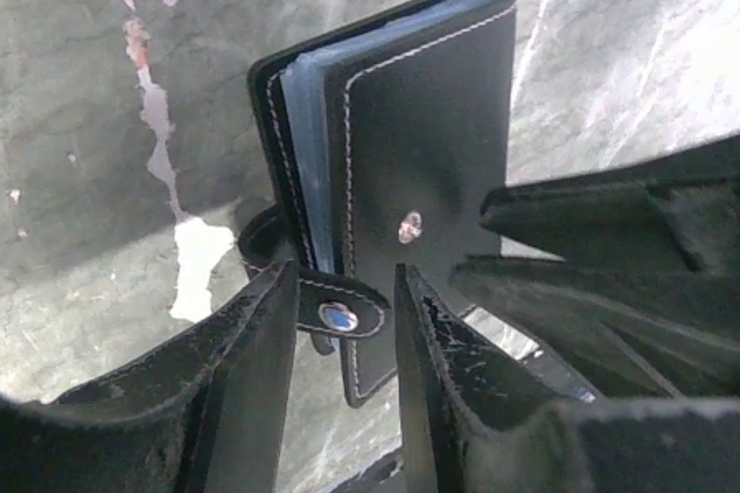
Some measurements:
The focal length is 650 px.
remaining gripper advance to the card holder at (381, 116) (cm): 2.4
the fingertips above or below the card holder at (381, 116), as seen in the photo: below
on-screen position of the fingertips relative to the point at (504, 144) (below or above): below
